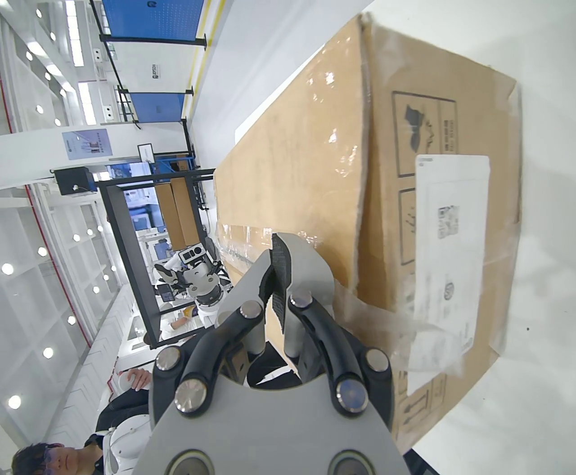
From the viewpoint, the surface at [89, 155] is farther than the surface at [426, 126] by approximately 2853 millimetres.
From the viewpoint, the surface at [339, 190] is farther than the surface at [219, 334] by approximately 37 millimetres.
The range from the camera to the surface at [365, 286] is 115 millimetres.
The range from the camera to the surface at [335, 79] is 100 millimetres.
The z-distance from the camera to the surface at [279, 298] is 108 millimetres.
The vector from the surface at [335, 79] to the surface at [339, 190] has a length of 53 millimetres.
